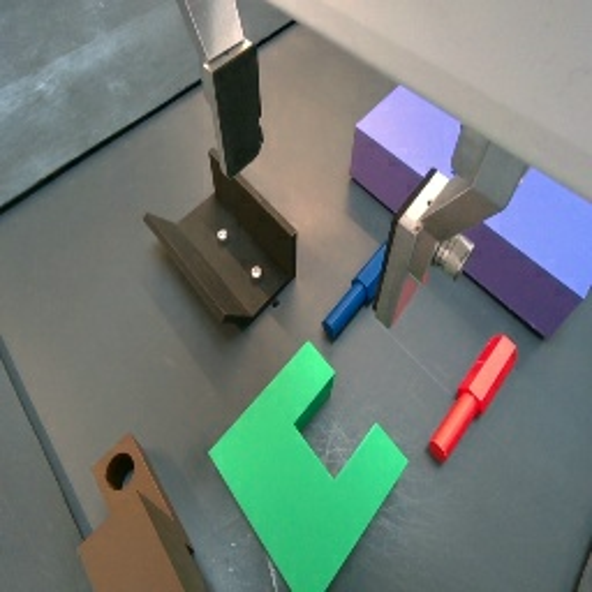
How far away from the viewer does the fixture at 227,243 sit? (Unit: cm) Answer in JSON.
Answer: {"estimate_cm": 36.3}
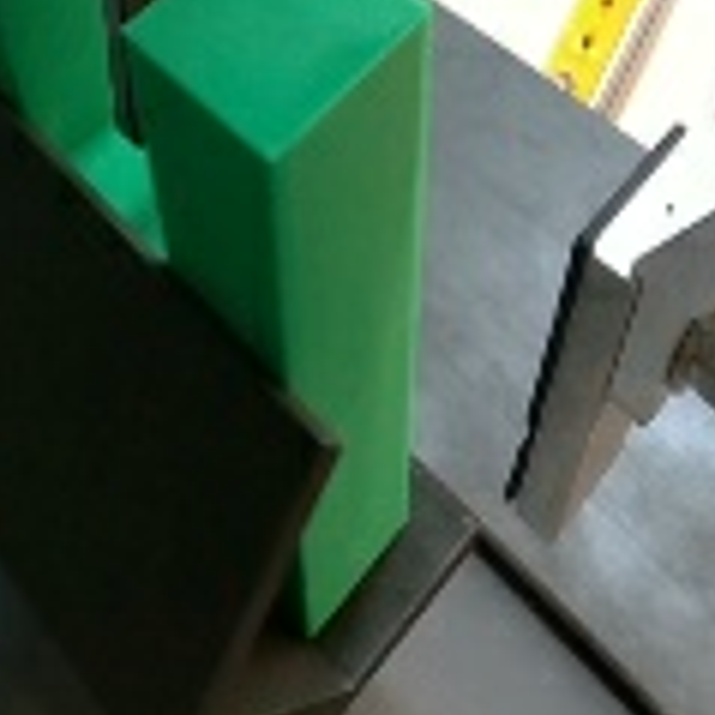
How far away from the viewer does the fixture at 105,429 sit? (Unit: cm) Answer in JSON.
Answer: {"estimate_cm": 15.0}
